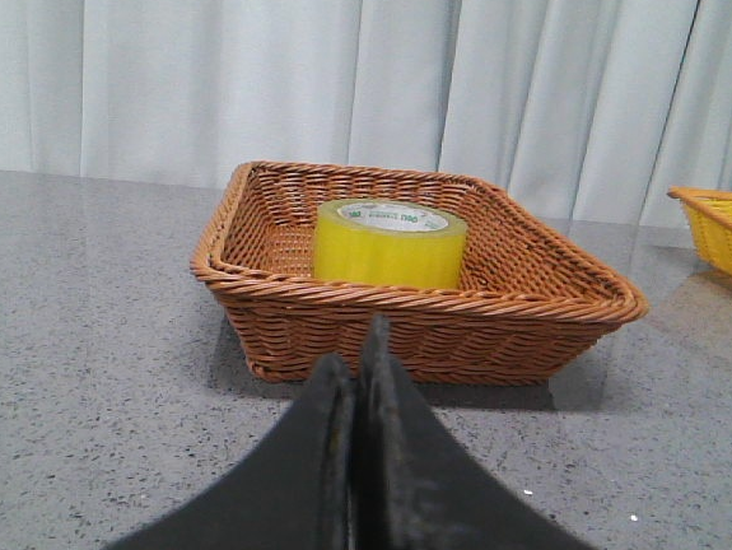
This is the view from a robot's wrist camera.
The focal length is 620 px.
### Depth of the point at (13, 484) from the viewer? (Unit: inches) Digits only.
9.6

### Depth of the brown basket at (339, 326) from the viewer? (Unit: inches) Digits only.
12.1

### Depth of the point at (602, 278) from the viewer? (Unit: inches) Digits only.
14.3

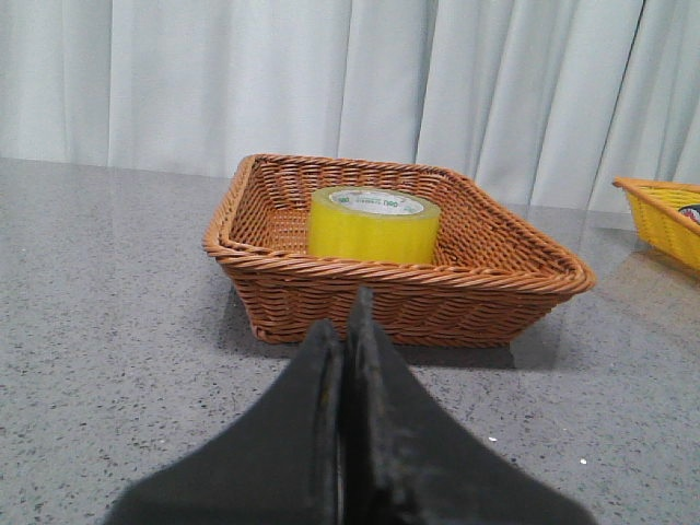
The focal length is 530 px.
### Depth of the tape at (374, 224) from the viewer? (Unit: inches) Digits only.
16.1

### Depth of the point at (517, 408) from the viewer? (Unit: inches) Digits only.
11.7

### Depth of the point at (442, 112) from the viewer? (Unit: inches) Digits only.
29.9

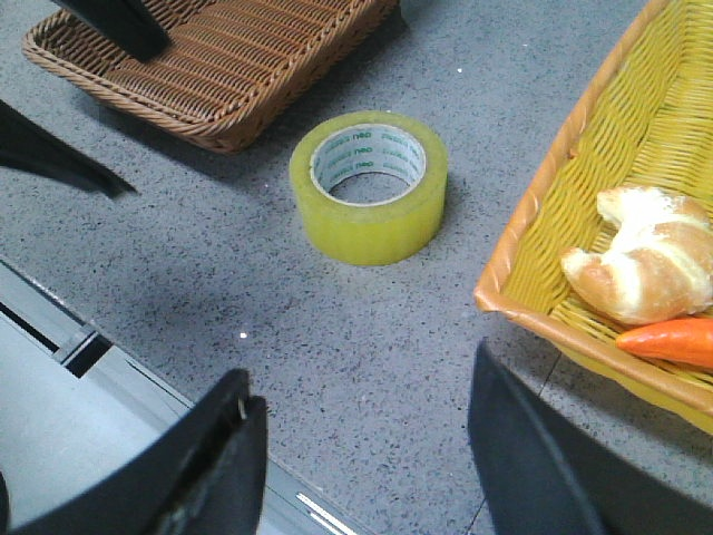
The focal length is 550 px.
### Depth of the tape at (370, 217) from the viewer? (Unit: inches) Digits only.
14.0

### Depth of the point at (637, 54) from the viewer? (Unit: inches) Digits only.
16.4

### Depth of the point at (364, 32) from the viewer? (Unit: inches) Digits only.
20.7

